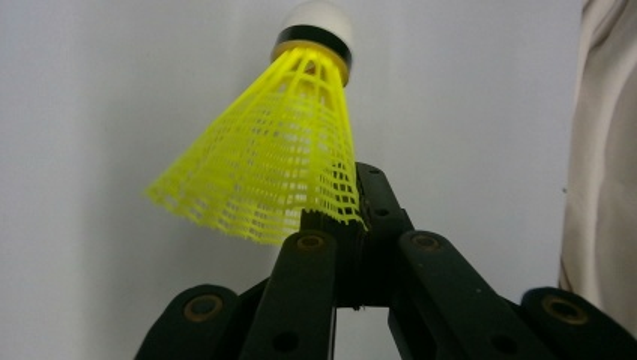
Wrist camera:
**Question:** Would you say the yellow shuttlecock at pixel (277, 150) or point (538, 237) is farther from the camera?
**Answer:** point (538, 237)

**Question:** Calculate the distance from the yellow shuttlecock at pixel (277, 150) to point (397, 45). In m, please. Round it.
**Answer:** 0.13

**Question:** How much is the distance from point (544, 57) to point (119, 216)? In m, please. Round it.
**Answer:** 0.26

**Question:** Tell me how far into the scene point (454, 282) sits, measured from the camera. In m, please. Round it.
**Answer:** 0.06

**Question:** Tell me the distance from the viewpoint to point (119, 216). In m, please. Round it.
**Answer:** 0.17

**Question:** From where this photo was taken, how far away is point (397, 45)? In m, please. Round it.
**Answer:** 0.18

